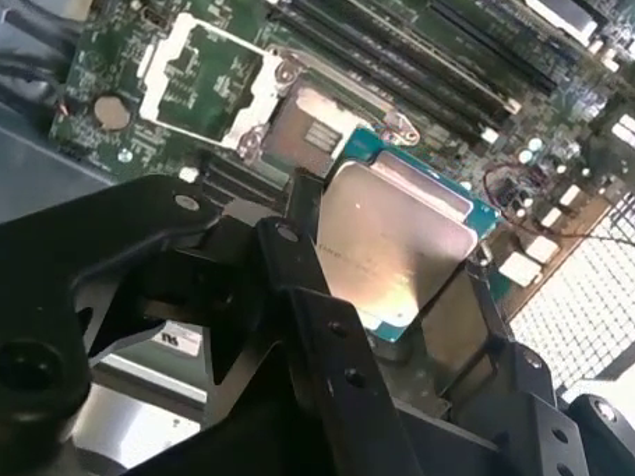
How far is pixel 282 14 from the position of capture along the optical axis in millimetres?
308

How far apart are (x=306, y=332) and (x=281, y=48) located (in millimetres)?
265

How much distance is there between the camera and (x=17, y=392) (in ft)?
0.198

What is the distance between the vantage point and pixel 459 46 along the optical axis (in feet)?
1.018

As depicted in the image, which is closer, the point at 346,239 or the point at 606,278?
the point at 346,239

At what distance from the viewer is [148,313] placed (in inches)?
4.00

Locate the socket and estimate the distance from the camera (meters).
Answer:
(313, 131), 0.339 meters

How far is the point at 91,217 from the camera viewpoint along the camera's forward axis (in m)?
0.092

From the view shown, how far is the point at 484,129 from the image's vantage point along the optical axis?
31.7 cm

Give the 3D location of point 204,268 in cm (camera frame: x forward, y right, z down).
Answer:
(10.3, -2.0, 0.6)

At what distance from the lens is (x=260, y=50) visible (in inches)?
11.90

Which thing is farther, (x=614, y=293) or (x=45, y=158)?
(x=45, y=158)

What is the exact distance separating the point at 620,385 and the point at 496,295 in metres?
0.142

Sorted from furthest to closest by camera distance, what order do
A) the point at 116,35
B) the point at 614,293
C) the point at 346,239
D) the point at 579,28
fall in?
the point at 116,35 > the point at 614,293 > the point at 579,28 > the point at 346,239

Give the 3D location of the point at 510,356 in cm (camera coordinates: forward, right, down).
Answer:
(11.1, 4.0, 2.5)

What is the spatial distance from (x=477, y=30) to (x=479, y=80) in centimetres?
2.8

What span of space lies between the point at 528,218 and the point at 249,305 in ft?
0.963

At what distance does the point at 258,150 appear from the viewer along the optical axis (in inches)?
13.68
